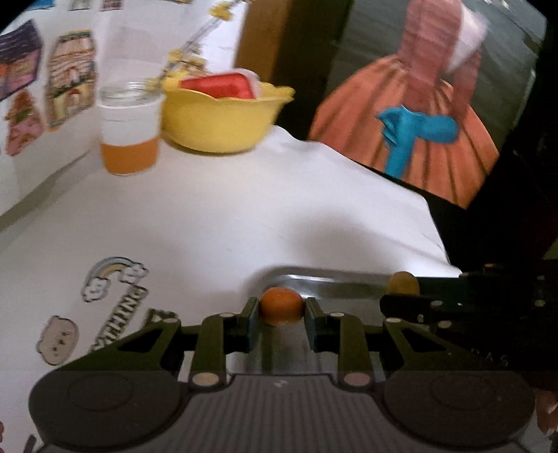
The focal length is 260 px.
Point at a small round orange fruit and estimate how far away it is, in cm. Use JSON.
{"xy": [281, 305], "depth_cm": 14.9}
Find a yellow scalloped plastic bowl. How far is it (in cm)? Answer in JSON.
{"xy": [200, 121], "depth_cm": 28.4}
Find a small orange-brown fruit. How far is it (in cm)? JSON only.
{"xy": [401, 282], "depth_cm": 16.9}
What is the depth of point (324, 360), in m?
0.165
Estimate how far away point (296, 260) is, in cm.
23.6
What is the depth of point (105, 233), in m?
0.198
